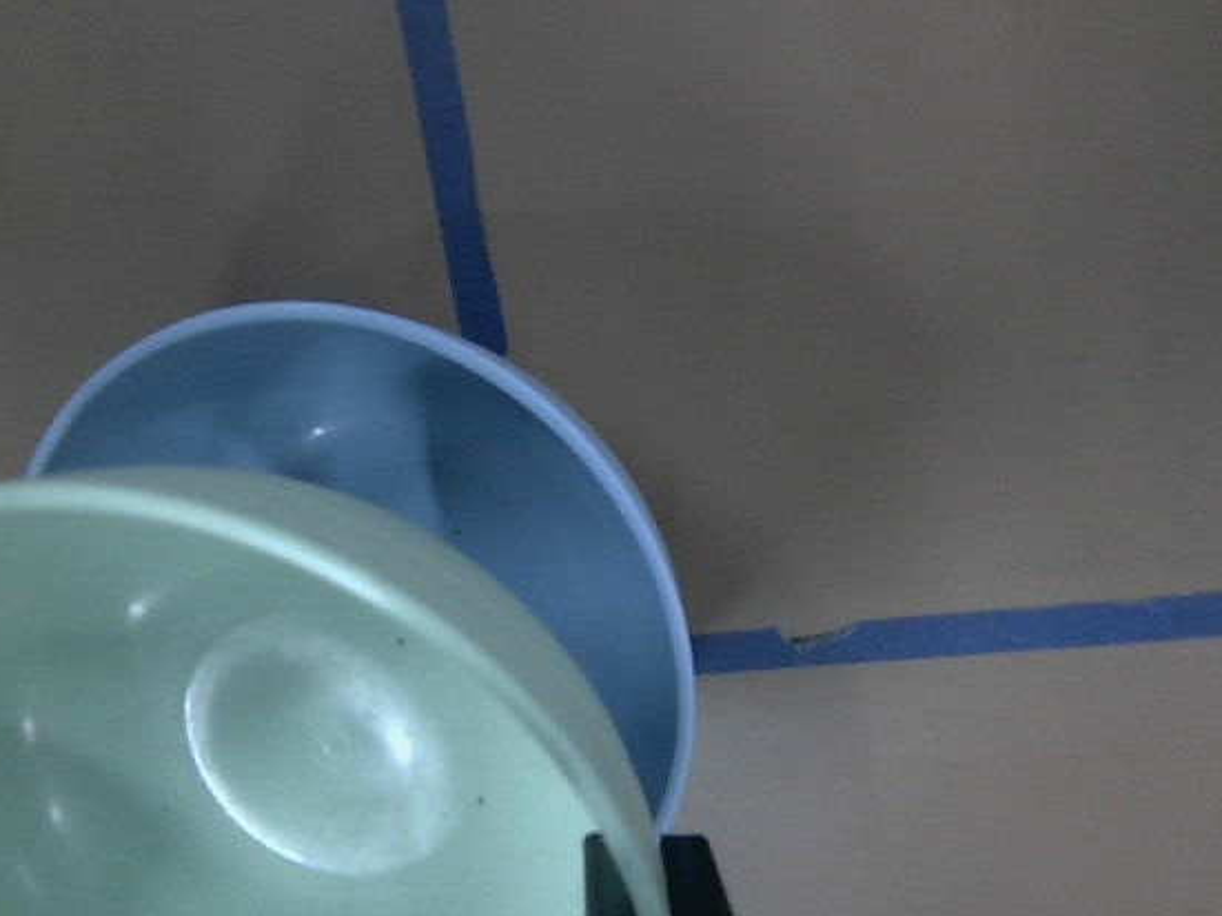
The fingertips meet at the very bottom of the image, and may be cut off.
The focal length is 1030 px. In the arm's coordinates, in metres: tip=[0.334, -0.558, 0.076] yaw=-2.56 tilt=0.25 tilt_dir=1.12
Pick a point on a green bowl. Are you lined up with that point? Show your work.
Green bowl: pixel (225, 761)
Where the gripper would land: (700, 696)
Gap right in the picture ≈ -0.085 m
Gap up in the picture ≈ 0.006 m (measured parallel to the ground, though from here the point appears below the landing spot)
Picture right, in the arm's axes = (cos(yaw), sin(yaw)) = (cos(-2.56), sin(-2.56)) = (-0.836, -0.549)
Picture up, in the arm's axes = (-sin(yaw), cos(yaw)) = (0.549, -0.836)
Move = gap right × picture right + gap up × picture up = -0.085 × (-0.836, -0.549) + 0.006 × (0.549, -0.836) = (0.074, 0.042) m
New position = tip + move = (0.334, -0.558) + (0.074, 0.042) = (0.408, -0.516) m
Distance to move = √(0.074² + 0.042²) = 0.085 m
Lined up (within 0.02 m)? 0.085 ≥ 0.02, so no
